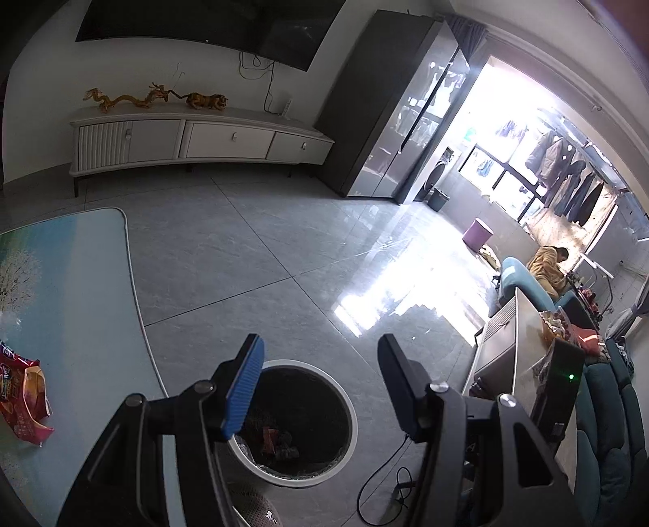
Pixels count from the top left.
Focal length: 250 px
Compute the depth of the surface at <267, 188> in camera coordinates. (in m) A rough figure will do.
The z-distance from the camera to the surface at <267, 188> is 1.5 m.
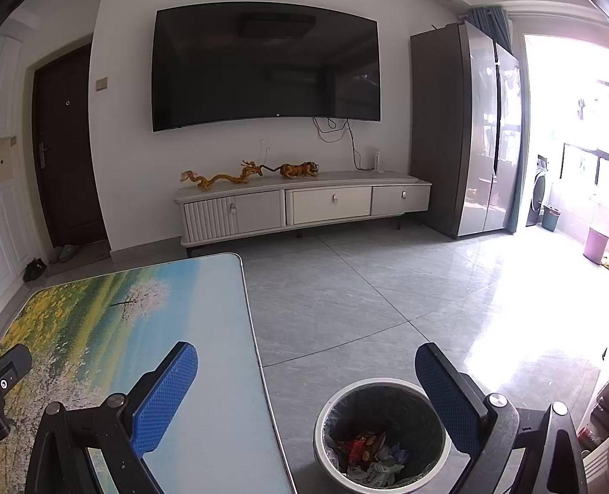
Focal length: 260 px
Compute the depth of the surface at <200, 206> in camera coordinates. (in m) A rough figure will do.
The z-distance from the camera to the surface at <200, 206> is 1.4 m.
